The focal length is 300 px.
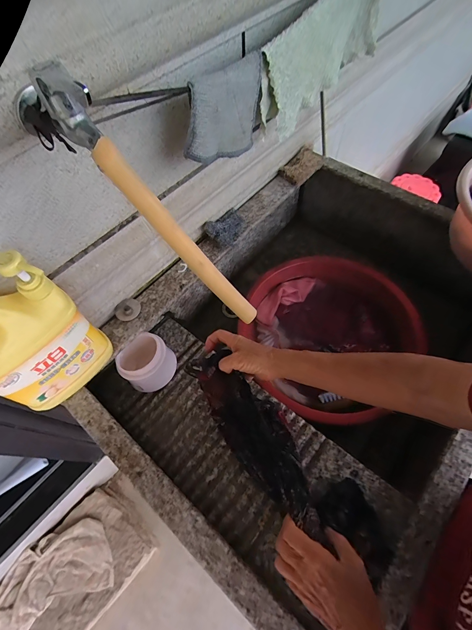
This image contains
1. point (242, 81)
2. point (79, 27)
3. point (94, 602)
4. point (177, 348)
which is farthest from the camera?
point (94, 602)

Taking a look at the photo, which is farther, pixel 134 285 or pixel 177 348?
pixel 177 348

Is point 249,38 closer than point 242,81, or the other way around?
point 242,81

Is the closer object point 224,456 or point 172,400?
point 224,456

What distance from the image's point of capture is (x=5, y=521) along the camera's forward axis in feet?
2.859

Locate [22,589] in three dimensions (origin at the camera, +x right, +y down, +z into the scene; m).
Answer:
(-0.610, 0.786, 0.851)

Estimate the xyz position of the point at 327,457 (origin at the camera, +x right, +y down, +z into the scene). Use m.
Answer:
(0.144, 0.225, 0.470)

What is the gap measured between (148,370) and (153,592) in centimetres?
87.5

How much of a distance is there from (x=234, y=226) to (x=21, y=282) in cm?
40.2

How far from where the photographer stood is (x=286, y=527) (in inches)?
14.65

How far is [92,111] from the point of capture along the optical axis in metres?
0.289

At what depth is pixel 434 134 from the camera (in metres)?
1.885

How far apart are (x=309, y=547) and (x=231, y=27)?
665 millimetres

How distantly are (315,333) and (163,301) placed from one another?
1.125 feet

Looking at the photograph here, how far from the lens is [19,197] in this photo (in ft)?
1.112

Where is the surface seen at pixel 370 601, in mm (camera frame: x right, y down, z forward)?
(140, 297, 309)

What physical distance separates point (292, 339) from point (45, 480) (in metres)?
0.846

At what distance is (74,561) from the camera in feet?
2.922

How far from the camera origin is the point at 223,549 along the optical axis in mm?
387

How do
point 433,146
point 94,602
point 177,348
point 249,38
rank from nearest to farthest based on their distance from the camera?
point 249,38 < point 177,348 < point 94,602 < point 433,146

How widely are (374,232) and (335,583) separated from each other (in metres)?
0.694

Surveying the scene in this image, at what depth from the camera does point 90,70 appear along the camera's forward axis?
0.985ft

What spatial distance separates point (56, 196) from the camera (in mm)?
370
